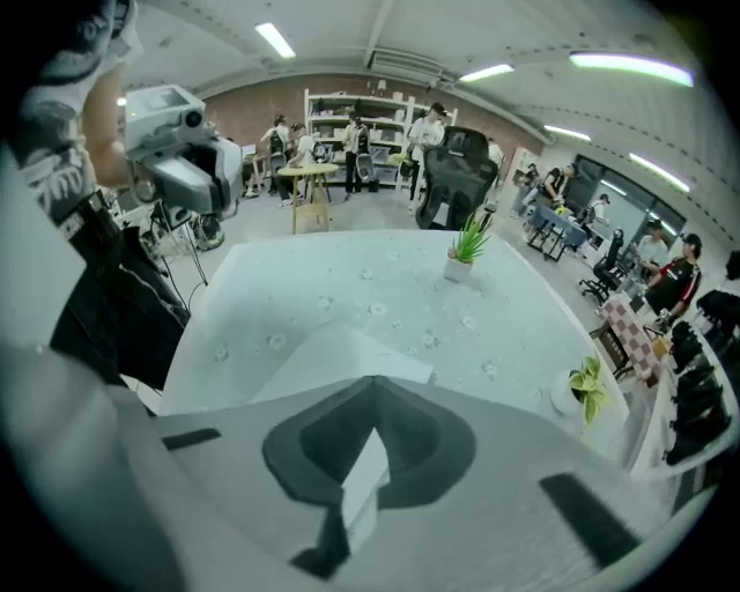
- depth to the surface at (420,236): 17 inches
- depth to the paper seen at (337,354): 8 inches
- depth to the surface at (315,153): 84 inches
- depth to the surface at (433,273): 13 inches
- depth to the surface at (300,313): 10 inches
